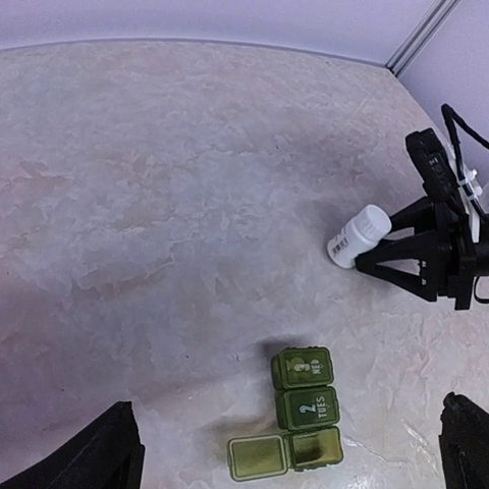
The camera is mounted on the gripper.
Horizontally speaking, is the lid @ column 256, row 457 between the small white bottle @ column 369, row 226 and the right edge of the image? no
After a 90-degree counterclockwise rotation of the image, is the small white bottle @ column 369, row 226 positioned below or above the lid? above
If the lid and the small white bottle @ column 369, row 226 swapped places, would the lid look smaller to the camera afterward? yes
